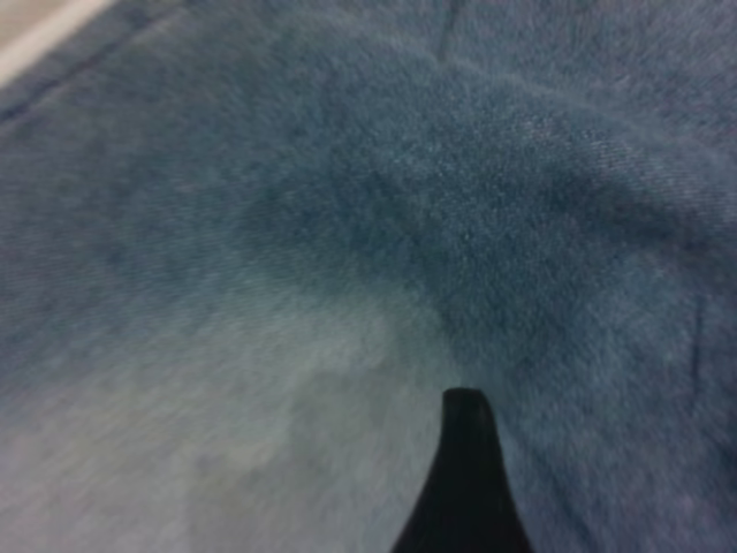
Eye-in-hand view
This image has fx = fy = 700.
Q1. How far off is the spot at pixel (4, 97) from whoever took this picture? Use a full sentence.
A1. The camera is separated from the spot at pixel (4, 97) by 19.5 cm.

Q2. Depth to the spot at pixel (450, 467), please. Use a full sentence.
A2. Along the camera's viewing axis, the spot at pixel (450, 467) is 9.8 cm out.

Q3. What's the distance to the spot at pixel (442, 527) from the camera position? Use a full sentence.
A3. The distance between the camera and the spot at pixel (442, 527) comes out to 8.4 cm.

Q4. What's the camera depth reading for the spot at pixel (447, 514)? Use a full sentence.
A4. Along the camera's viewing axis, the spot at pixel (447, 514) is 8.7 cm out.

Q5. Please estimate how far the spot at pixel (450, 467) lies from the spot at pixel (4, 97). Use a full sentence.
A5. The distance separating the spot at pixel (450, 467) and the spot at pixel (4, 97) is roughly 16.7 cm.

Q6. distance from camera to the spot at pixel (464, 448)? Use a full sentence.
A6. The spot at pixel (464, 448) has a depth from the camera of 10.3 cm.

